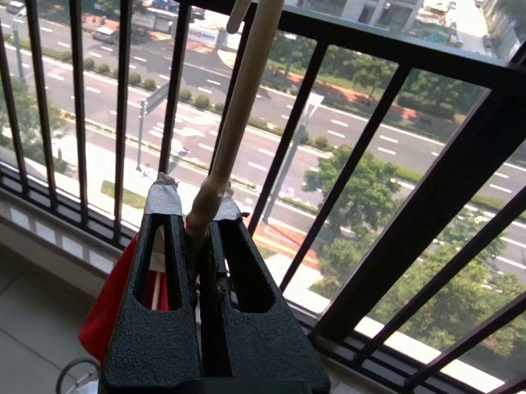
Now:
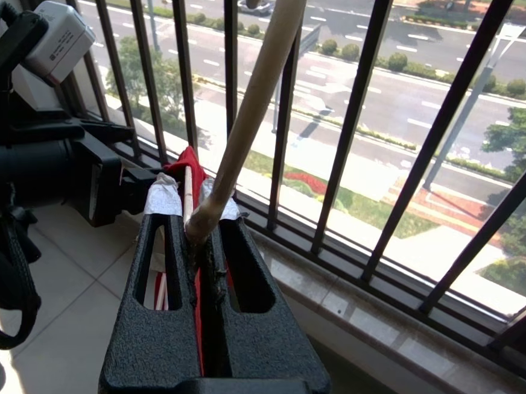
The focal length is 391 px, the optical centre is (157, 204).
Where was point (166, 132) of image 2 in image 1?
[55, 171]
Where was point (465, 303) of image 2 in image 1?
[293, 308]
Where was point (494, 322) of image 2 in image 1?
[311, 319]
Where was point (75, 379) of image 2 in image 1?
out of view
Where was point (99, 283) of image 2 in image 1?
out of view
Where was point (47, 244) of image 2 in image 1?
out of view
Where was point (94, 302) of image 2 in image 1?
out of view
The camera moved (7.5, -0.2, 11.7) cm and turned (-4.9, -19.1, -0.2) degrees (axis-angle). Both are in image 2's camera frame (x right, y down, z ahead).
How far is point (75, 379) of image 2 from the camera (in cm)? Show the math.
In image 1: out of view, so can't triangulate
Depth ≈ 121.8 cm
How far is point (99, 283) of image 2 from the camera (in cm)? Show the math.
In image 1: out of view, so can't triangulate
Depth ≈ 144.6 cm
